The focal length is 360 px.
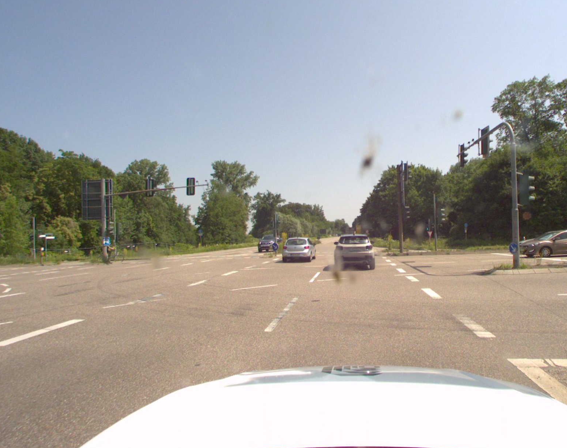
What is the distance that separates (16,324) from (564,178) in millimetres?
46242

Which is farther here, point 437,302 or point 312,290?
point 312,290

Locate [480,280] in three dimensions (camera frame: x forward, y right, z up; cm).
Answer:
(982, 600, -170)

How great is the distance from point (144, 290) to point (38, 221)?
74666mm

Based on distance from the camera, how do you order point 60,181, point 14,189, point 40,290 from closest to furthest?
point 40,290 → point 14,189 → point 60,181

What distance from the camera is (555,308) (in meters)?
5.86

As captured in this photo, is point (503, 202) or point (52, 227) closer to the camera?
point (503, 202)

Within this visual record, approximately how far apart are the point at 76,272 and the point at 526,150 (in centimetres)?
4286

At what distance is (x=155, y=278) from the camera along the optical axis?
1567cm

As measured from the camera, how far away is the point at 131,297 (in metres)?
9.98

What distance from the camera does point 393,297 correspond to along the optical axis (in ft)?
26.5

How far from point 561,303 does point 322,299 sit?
16.6 feet

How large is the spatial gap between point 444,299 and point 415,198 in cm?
4554

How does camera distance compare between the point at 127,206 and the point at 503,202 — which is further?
the point at 127,206

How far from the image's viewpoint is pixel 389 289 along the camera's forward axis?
30.1 feet

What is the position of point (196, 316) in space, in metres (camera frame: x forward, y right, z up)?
(7.14, -1.55, -1.73)

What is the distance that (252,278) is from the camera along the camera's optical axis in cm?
1328

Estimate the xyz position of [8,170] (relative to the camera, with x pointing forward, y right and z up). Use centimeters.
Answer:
(5775, -3727, 730)

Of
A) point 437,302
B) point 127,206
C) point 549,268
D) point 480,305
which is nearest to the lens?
point 480,305

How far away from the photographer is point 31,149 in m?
82.8

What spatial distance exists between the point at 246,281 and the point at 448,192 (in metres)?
42.1

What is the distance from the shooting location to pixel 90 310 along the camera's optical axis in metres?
8.38

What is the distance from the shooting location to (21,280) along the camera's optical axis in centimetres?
1897
